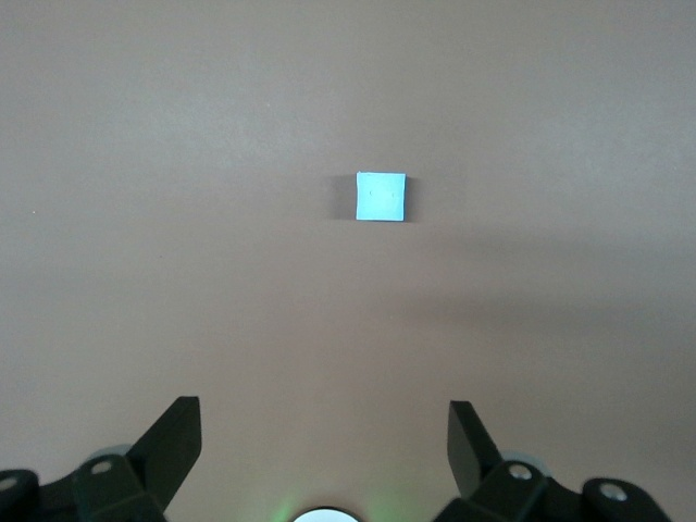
Operator: Which direction and how far sideways to align the fingertips with the light blue block @ (x=381, y=189)? Tell me briefly.
Robot: 1.9 in right to line up with the light blue block @ (x=381, y=189).
Operator: How far above or below the gripper's pointing line is the light blue block @ (x=381, y=189) in the wrist camera image? Tell me briefly.
Robot: Looks like 4.9 in up.
Operator: Compute the distance along the gripper's forward axis from the finger tips to the light blue block @ (x=381, y=189). Tell me briefly.
Robot: Estimated 15.1 in.
